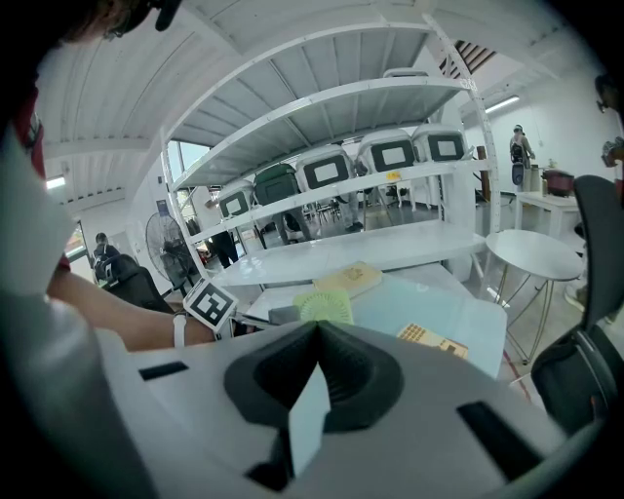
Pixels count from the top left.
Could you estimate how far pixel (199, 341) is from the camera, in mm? Looks like 170mm.
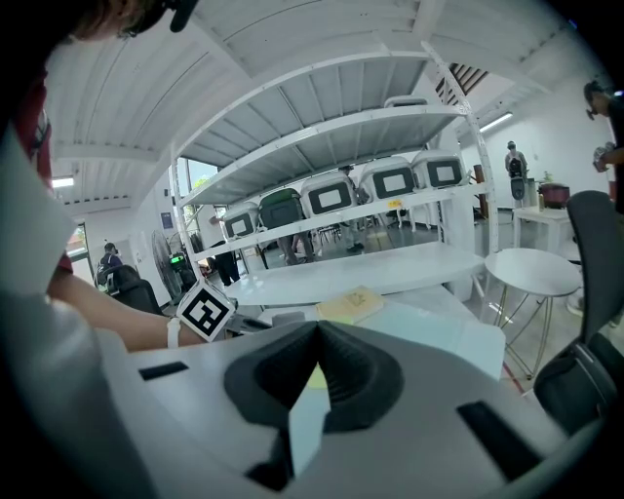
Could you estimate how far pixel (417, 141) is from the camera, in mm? Looks like 880mm.
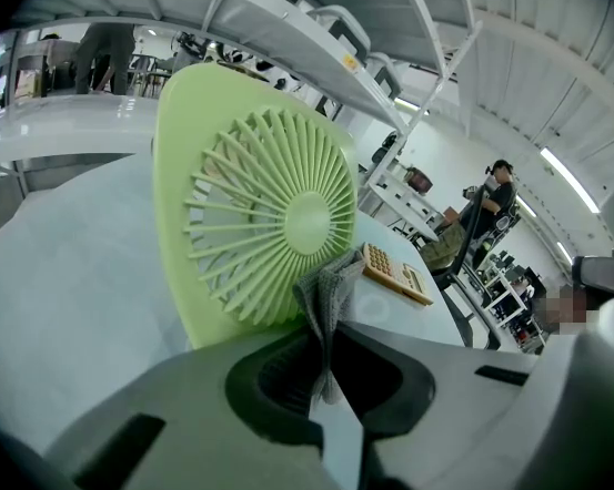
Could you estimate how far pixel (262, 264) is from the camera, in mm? Looks like 75mm.
